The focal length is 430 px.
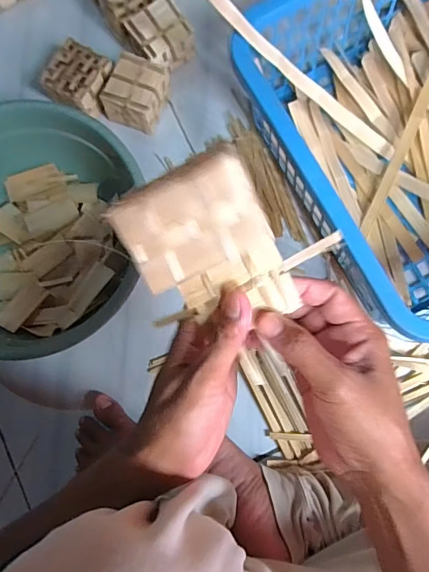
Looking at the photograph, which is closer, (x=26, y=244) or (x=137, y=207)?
(x=137, y=207)

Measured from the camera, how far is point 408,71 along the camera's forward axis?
1.938ft

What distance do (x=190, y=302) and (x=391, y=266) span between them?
1.218 feet

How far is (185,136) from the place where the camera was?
0.64m

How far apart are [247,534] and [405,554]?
216mm

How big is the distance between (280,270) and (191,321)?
7.0cm

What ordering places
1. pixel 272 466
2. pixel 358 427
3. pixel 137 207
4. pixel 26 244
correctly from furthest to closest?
pixel 26 244
pixel 272 466
pixel 358 427
pixel 137 207

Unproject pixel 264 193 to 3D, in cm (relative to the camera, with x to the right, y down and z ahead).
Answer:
(6.6, -12.0, 58.8)

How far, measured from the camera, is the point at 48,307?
0.55m

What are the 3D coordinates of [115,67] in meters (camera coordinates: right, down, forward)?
(-0.130, -0.281, 0.592)

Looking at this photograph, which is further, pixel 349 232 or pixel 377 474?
pixel 349 232

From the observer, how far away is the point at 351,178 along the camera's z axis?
1.943 feet

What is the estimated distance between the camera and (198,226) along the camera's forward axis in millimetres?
223

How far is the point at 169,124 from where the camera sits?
636mm

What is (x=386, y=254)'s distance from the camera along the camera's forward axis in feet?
1.89

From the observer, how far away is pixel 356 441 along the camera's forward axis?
263mm

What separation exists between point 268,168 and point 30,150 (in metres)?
0.31

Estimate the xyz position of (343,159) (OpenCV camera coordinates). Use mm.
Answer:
(172, -165, 598)

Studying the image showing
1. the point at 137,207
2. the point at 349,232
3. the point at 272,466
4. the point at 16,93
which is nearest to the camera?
the point at 137,207

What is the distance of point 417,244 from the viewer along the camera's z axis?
1.889 feet

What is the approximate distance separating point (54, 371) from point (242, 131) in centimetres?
41.6

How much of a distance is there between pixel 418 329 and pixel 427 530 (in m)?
0.21
